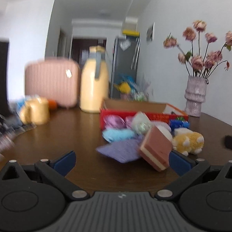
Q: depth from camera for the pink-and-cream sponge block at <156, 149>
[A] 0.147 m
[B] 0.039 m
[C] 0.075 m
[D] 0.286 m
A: [D] 0.286 m
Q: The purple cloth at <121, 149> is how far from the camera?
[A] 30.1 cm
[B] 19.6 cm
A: [A] 30.1 cm
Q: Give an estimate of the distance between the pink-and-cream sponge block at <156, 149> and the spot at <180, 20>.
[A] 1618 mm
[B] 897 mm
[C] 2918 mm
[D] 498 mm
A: [A] 1618 mm
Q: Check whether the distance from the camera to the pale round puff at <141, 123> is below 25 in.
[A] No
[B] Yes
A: [B] Yes
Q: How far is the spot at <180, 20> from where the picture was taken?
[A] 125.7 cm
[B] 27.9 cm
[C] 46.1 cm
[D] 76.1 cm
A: [A] 125.7 cm
